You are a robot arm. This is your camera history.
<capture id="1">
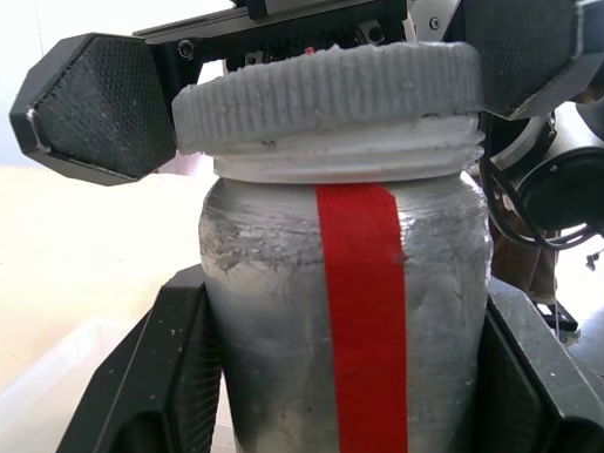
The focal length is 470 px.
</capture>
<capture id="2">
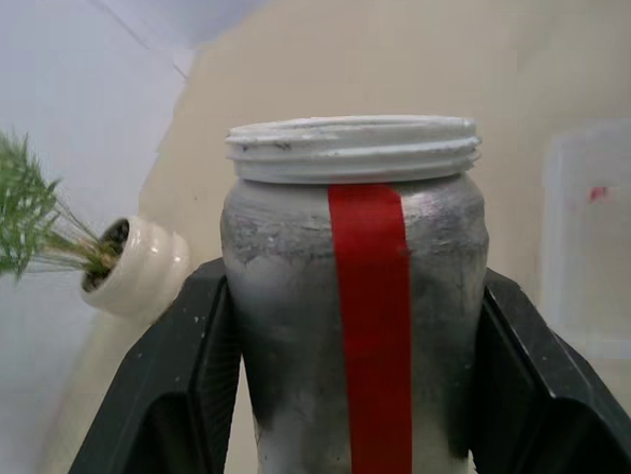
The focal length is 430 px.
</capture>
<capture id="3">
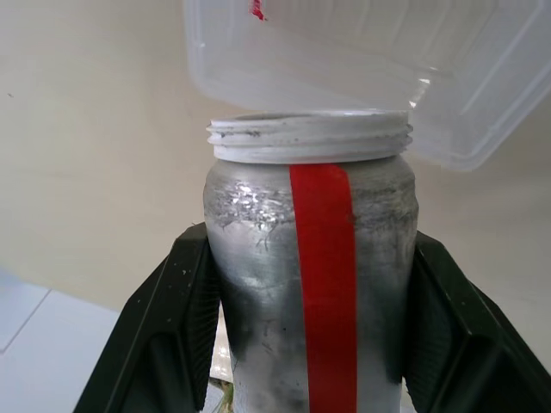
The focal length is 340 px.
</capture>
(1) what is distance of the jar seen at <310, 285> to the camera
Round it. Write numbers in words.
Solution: Six centimetres.
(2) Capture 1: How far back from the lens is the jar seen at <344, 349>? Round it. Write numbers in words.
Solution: Six centimetres.
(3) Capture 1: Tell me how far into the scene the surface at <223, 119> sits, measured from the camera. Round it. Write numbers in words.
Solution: Six centimetres.
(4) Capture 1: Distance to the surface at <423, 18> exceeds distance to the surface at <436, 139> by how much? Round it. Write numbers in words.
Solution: Fourteen centimetres.
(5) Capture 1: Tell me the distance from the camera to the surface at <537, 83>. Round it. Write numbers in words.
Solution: Six centimetres.
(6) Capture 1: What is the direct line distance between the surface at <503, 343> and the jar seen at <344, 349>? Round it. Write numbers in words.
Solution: Two centimetres.
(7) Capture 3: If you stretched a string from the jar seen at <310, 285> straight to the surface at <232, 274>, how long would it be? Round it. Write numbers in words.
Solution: Two centimetres.
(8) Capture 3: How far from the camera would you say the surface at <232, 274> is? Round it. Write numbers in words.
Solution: Seven centimetres.
